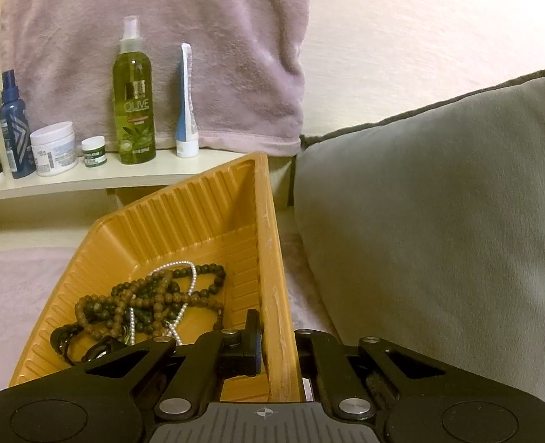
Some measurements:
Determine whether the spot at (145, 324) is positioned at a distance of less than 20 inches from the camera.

Yes.

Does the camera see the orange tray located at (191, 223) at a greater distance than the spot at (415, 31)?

No.

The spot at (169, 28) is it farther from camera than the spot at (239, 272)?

Yes.

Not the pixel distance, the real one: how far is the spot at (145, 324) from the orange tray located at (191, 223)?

5.0 inches.

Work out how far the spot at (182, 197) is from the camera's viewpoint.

12.2 inches.

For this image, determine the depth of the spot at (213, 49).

12.8 inches.

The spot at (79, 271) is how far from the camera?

10.0 inches.

